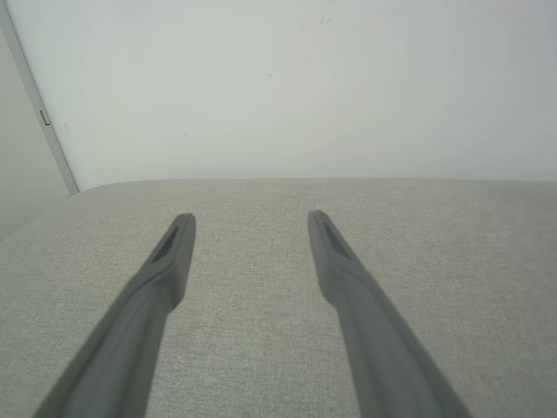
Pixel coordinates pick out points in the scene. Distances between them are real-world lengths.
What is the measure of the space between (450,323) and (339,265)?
0.21 metres

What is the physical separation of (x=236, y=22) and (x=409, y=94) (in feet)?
1.23

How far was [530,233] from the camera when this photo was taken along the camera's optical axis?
1.058 feet

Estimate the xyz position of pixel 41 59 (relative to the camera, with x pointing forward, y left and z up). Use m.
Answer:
(0.595, 0.546, 0.345)

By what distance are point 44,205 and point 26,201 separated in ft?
0.16

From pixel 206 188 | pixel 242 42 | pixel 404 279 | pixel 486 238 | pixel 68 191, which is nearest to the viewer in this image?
pixel 404 279

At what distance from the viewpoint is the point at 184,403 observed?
0.19 m

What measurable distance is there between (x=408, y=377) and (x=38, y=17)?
2.817 feet

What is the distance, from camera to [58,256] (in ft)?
1.06

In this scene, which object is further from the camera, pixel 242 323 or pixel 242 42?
pixel 242 42

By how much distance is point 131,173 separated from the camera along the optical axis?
2.395 ft

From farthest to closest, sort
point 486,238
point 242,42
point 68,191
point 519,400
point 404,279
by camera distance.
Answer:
point 68,191 > point 242,42 > point 486,238 > point 404,279 > point 519,400

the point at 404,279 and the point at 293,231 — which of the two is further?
the point at 293,231

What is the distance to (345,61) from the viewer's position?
55.3 centimetres

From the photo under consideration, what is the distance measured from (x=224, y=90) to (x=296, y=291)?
1.620ft

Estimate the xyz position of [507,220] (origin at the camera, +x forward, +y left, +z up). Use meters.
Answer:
(0.346, -0.276, -0.014)

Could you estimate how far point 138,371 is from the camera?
2.40 inches

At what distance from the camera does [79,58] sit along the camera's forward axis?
0.59m

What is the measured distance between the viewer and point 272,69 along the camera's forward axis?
57.2cm

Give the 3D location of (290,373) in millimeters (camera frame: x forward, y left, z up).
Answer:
(203, -8, -117)

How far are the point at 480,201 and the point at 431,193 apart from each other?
0.202ft

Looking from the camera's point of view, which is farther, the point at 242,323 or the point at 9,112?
the point at 9,112

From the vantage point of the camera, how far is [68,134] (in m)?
0.69
